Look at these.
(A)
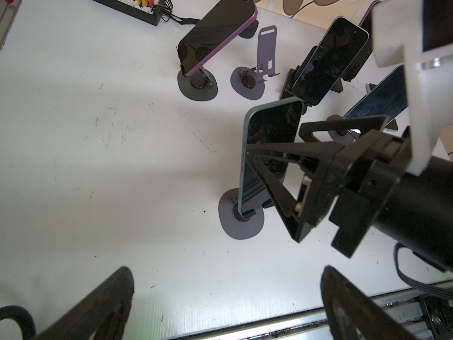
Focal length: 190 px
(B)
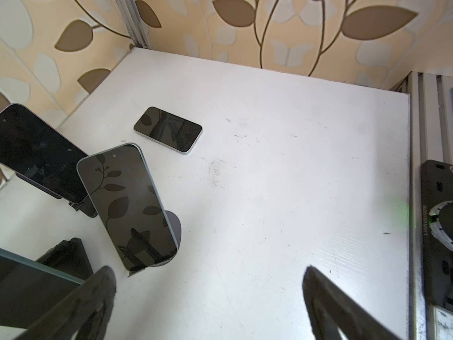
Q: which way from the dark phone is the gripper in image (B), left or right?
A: Right
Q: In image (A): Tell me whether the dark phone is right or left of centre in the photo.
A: Right
